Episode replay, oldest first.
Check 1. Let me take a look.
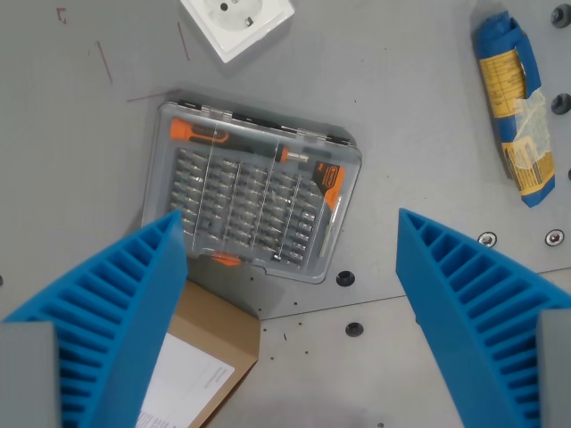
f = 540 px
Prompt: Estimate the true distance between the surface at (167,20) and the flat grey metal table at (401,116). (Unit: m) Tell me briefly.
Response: About 0.203m apart.

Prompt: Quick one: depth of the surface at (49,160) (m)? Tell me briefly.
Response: It's roughly 0.468m from the lens.

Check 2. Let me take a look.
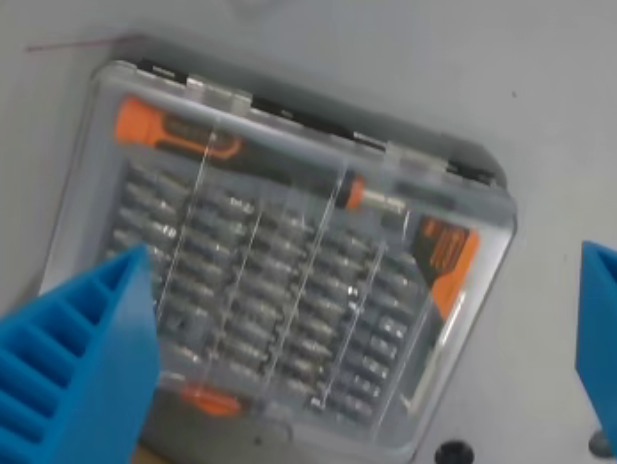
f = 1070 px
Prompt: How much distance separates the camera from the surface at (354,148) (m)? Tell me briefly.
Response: 0.414m, roughly.

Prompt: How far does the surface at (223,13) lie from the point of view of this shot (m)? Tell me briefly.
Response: Its depth is about 0.412m.

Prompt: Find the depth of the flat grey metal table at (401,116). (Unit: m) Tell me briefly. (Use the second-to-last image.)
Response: That's 0.452m.

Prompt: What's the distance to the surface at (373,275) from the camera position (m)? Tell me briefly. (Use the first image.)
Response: Estimated at 0.516m.

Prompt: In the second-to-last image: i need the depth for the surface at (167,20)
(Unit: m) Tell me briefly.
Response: It's 0.420m away.

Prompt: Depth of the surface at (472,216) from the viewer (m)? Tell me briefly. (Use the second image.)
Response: 0.415m.

